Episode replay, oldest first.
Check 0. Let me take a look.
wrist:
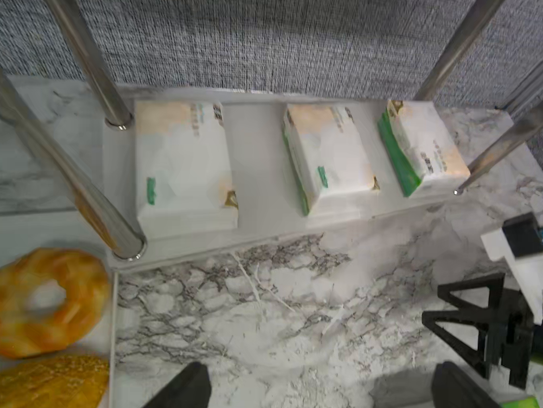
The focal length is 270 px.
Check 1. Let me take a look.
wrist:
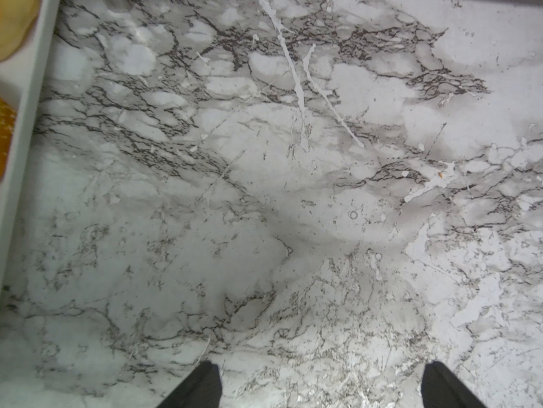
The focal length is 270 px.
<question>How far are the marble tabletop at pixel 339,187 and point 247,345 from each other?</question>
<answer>106 millimeters</answer>
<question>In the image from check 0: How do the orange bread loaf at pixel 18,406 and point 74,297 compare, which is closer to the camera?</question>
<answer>the orange bread loaf at pixel 18,406</answer>
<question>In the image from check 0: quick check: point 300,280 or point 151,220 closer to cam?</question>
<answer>point 151,220</answer>
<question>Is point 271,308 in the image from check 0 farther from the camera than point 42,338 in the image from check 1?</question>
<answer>yes</answer>
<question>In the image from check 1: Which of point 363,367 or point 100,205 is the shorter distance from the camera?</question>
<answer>point 363,367</answer>
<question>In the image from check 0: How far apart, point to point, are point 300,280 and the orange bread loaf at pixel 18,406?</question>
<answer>274 millimeters</answer>
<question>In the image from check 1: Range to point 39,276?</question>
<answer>166 millimeters</answer>
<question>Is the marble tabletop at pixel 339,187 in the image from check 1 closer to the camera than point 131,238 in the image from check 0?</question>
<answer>yes</answer>
